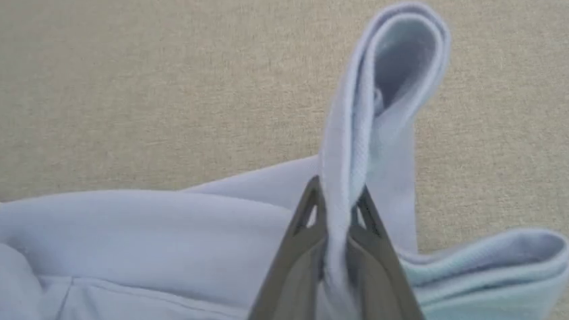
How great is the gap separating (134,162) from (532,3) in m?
0.295

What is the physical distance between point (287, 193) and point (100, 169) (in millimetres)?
136

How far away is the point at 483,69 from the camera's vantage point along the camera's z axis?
0.198 m

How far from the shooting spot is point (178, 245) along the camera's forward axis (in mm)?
178

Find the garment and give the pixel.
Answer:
[365, 115]

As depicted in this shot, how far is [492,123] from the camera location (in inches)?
7.24

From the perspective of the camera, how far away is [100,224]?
0.184m

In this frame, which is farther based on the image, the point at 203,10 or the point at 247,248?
the point at 203,10

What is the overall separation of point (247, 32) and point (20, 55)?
20.9cm

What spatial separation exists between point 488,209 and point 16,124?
33.4 centimetres

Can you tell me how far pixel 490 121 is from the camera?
0.606ft

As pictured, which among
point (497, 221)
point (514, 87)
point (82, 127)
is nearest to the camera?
point (497, 221)

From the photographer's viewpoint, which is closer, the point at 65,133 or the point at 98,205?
the point at 98,205

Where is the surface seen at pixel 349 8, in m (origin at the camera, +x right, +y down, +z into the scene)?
(0.048, -0.112, 0.240)

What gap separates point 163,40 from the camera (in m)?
0.270

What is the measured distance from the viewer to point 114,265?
0.610ft

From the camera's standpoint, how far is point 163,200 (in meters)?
0.178

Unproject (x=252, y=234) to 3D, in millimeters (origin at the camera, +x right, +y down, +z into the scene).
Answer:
(-15, 37, 170)
